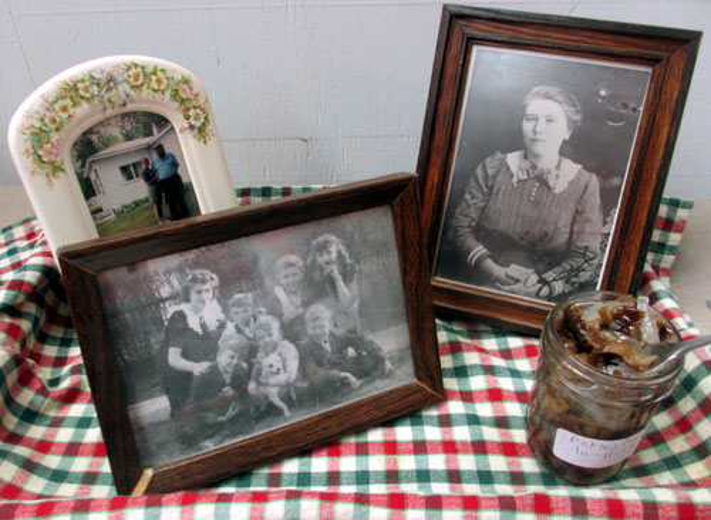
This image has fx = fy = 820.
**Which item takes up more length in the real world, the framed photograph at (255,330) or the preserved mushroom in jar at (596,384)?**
It's the framed photograph.

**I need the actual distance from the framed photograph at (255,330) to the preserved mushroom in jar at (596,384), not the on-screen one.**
I'd say 184mm.

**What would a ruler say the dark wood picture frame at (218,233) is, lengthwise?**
Looks like 193mm.

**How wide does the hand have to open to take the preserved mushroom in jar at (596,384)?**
My estimate is 67mm.

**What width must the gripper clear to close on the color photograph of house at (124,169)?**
Approximately 71mm.

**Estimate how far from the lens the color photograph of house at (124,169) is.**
The depth is 483mm.

